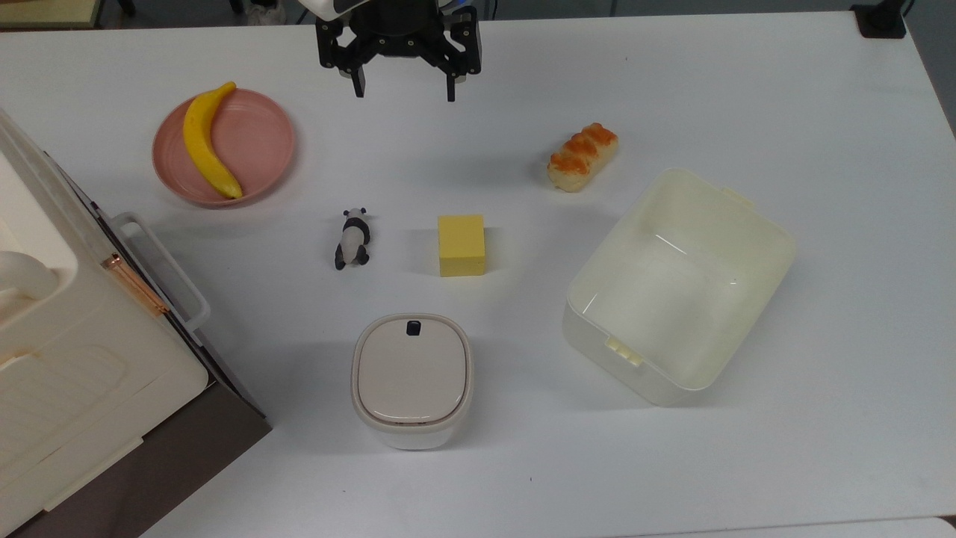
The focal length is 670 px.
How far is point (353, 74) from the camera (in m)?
0.65
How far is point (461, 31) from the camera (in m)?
0.59
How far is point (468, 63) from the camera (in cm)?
62.4
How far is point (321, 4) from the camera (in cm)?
47.9
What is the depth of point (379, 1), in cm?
52.8
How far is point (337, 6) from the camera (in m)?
0.49
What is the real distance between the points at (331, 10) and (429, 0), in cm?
9.9
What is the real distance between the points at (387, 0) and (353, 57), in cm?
10.2
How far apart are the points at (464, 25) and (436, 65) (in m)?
0.05
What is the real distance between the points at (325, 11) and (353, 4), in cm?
7.1
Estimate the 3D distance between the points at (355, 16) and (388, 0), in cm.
4.5
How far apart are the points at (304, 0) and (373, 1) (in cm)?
6.6
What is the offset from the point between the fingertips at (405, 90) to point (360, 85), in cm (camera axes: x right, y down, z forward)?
-4.4, -0.1, -1.6
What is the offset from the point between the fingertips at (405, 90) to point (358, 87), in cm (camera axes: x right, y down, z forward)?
-4.6, 0.1, -1.7
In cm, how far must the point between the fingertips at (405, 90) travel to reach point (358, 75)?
5.3
